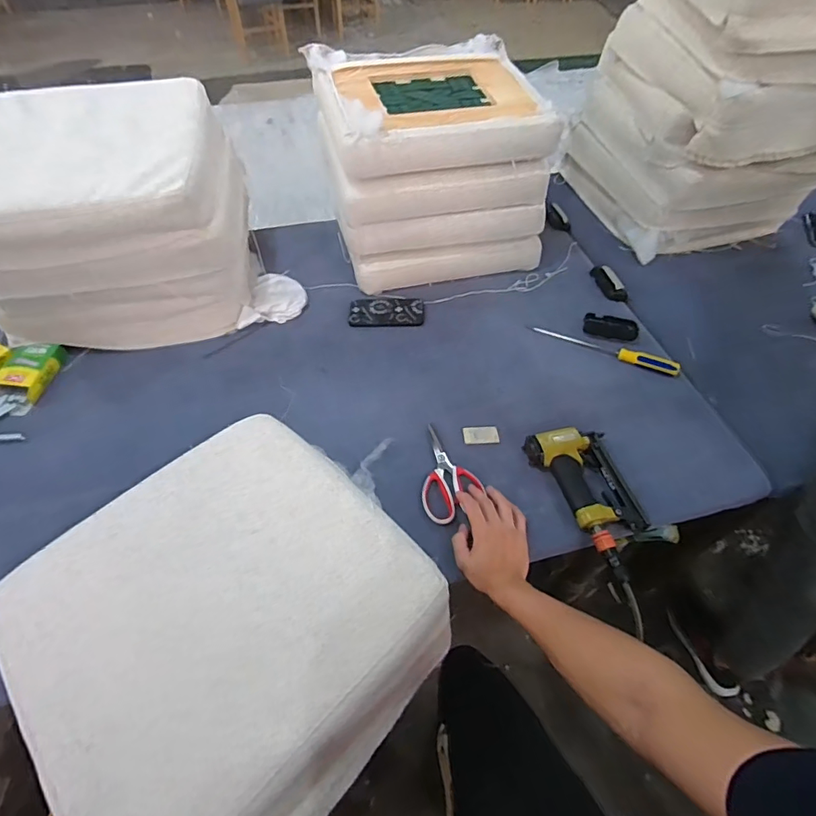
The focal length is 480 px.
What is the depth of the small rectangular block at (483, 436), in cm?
86.3
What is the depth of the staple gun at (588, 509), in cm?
76.5
